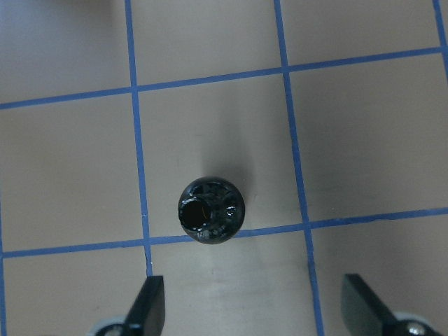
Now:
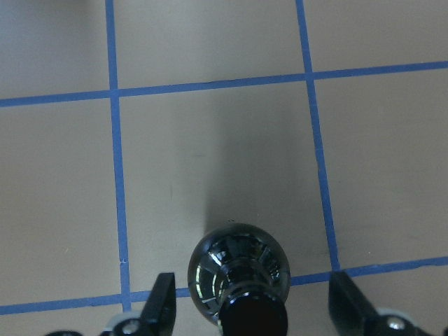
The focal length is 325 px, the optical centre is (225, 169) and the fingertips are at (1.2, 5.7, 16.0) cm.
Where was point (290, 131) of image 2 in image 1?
[269, 114]
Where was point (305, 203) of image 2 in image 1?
[281, 171]
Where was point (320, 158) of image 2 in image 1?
[294, 135]
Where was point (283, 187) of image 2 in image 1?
[264, 158]
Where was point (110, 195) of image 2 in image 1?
[133, 167]
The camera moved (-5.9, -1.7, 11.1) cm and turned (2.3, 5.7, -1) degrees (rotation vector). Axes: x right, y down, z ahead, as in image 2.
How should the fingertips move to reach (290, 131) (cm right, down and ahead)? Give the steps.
Match in image 1: (269, 114)
Lens distortion: small
Corrected for the turn = (269, 114) rotated by (-2.3, -5.7, 1) degrees = (237, 128)
Parallax in x = 237 - 290 = -53 px
Pixels from centre = 237 - 225 = 12 px
Depth = (focal length · move right - pixels from centre · move ahead) / parallax = (325 · (-5.9) - 12 · 11.1) / (-53) = (-1917.5 - 133.2) / (-53) = -2050.7 / (-53) = 38.7 cm
Right of the camera = (x - centre x) · depth / focal length = (290 - 225) · 38.7 / 325 = 7.7 cm
Down from the camera = (y - centre y) · depth / focal length = (131 - 169) · 38.7 / 325 = -4.5 cm
From the fingertips = (right, down, depth) - fingertips = (7.7, -4.5, 38.7) - (1.2, 5.7, 16.0) = (6.5, -10.2, 22.7) cm
Is that point where the fingertips would close? no
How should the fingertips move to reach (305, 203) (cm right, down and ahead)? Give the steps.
Match in image 1: (281, 171)
Lens distortion: small
Corrected for the turn = (281, 171) rotated by (-2.3, -5.7, 1) degrees = (248, 185)
Parallax in x = 248 - 305 = -57 px
Pixels from centre = 248 - 225 = 23 px
Depth = (focal length · move right - pixels from centre · move ahead) / parallax = (325 · (-5.9) - 23 · 11.1) / (-57) = (-1917.5 - 255.3) / (-57) = -2172.8 / (-57) = 38.1 cm
Right of the camera = (x - centre x) · depth / focal length = (305 - 225) · 38.1 / 325 = 9.4 cm
Down from the camera = (y - centre y) · depth / focal length = (203 - 169) · 38.1 / 325 = 4.0 cm
From the fingertips = (right, down, depth) - fingertips = (9.4, 4.0, 38.1) - (1.2, 5.7, 16.0) = (8.2, -1.7, 22.1) cm
Is that point where the fingertips would close? no
